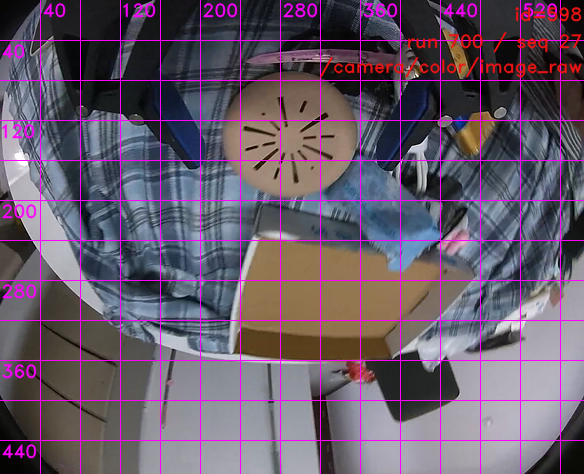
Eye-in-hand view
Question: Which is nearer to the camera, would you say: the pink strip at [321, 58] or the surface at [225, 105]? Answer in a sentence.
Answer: That's the pink strip at [321, 58].

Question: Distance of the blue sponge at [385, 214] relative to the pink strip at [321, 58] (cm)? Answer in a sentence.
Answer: It's about 9.6 cm.

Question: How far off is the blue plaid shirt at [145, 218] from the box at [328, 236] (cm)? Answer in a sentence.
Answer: It comes to 15.2 cm.

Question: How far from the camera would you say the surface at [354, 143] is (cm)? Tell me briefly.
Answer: Estimated at 12.5 cm.

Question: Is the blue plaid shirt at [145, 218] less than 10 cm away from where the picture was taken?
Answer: no

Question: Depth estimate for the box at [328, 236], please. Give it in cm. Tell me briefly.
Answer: Depth: 15.4 cm.

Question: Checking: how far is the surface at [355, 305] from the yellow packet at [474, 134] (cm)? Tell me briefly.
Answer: Close to 21.8 cm.

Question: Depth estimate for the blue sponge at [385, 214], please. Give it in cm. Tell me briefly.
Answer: 12.7 cm or so.

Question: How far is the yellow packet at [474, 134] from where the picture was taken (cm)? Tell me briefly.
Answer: Somewhere near 11.4 cm.

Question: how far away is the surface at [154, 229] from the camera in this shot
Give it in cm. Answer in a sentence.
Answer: It's 17.0 cm away.

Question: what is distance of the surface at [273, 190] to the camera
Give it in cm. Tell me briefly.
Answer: Maybe 14.3 cm.

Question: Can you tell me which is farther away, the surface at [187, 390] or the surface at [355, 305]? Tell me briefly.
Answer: The surface at [187, 390], I'd say.

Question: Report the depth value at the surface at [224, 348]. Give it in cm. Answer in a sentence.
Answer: The camera is 30.9 cm from the surface at [224, 348].

